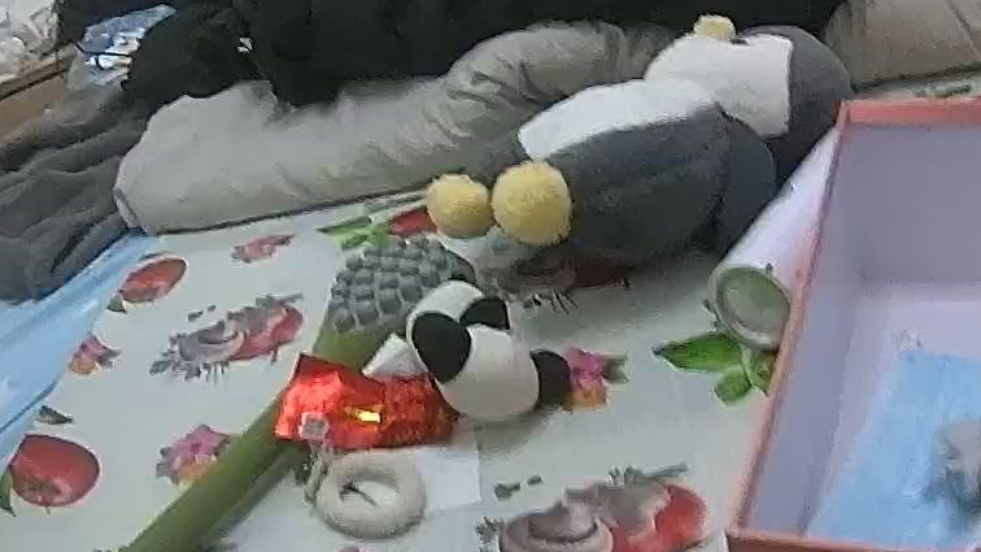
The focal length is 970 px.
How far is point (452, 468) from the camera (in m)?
0.532
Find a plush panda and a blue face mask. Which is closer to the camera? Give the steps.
Plush panda: at (457, 331), depth ~ 51.8 cm
Blue face mask: at (890, 496), depth ~ 40.2 cm
Comparison: 40.2 < 51.8
Answer: blue face mask
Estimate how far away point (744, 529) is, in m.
0.274
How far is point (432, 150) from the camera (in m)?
0.812
